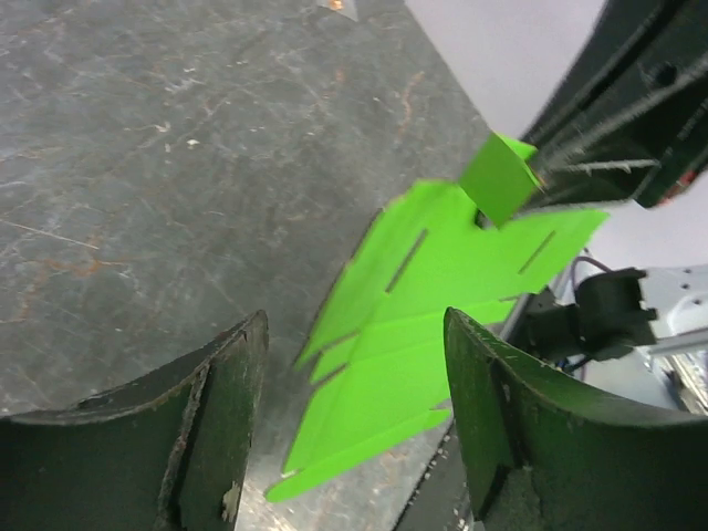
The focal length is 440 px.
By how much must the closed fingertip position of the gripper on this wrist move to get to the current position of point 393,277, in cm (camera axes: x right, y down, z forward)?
(1.6, -1.5, 2.8)

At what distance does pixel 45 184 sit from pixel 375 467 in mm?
319

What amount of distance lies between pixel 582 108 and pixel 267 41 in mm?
388

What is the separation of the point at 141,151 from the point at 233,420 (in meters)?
0.287

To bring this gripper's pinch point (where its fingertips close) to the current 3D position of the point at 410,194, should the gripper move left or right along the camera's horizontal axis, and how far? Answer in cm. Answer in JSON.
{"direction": "right", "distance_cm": 1.9}

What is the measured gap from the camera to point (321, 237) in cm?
41.0

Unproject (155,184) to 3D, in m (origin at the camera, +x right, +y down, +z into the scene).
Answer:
(-0.156, -0.062, 0.327)

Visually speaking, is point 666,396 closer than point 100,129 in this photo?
No

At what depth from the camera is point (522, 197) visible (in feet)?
0.456

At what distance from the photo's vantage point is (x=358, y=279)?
0.155 m

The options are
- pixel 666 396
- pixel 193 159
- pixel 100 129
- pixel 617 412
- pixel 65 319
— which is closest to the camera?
pixel 617 412

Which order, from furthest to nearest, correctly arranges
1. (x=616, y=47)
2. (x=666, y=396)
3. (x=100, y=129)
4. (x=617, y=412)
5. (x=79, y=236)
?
(x=666, y=396) → (x=100, y=129) → (x=79, y=236) → (x=616, y=47) → (x=617, y=412)

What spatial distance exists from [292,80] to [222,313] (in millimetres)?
274

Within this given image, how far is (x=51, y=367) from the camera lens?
0.818ft

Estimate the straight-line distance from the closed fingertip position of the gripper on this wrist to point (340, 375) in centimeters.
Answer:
7.0

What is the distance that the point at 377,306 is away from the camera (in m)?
0.188

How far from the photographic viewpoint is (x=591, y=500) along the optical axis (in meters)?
0.060

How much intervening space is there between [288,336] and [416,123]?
36.5 cm

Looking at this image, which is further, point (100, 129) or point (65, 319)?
point (100, 129)

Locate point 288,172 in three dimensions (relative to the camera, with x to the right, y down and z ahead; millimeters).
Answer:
(-69, -90, 413)

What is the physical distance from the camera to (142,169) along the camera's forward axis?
1.065 feet

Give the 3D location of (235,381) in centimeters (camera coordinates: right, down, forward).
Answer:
(-3.2, 3.0, 11.2)

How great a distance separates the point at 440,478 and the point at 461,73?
0.619m

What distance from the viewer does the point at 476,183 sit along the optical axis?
5.97 inches

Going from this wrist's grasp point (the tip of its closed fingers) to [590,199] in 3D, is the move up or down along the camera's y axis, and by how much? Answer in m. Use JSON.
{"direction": "up", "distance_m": 0.050}

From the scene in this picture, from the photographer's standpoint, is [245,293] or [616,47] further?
[245,293]

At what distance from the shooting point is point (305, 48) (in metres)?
0.495
